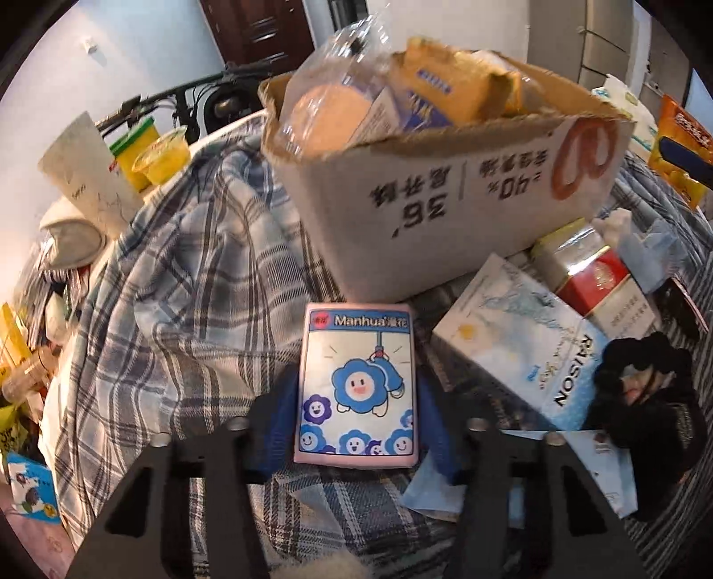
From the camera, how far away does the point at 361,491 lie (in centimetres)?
9.3

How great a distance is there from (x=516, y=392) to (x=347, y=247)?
92 millimetres

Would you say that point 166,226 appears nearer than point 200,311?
No

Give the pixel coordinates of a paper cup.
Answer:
(87,169)

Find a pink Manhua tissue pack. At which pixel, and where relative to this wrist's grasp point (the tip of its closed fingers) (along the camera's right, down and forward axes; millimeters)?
(357, 385), offset (1, -1, -24)

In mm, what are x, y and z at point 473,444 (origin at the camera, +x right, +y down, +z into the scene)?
(34, 42, 67)

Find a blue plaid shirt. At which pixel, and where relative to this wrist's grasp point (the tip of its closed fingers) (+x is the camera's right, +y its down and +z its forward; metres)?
(187,285), offset (-0.125, -0.046, 0.045)

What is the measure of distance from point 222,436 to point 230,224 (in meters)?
0.17

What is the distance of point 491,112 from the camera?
0.07 metres

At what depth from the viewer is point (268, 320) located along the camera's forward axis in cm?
14.2

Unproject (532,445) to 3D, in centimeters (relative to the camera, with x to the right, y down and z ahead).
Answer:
(5.5, 4.5, 6.3)

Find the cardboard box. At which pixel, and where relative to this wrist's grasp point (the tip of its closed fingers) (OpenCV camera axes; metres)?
(450, 222), offset (0.039, -0.067, -0.025)

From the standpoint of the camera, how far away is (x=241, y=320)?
0.485 ft

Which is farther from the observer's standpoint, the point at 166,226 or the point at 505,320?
the point at 166,226

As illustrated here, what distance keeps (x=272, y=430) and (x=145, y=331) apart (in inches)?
4.83

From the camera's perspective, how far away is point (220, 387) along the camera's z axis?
0.12m

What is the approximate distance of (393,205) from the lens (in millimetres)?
89

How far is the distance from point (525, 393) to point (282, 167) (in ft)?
0.41

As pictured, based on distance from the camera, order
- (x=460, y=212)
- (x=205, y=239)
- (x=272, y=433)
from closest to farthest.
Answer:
(x=272, y=433), (x=460, y=212), (x=205, y=239)

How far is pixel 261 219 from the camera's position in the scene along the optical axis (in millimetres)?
161

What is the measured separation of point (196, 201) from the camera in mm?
228
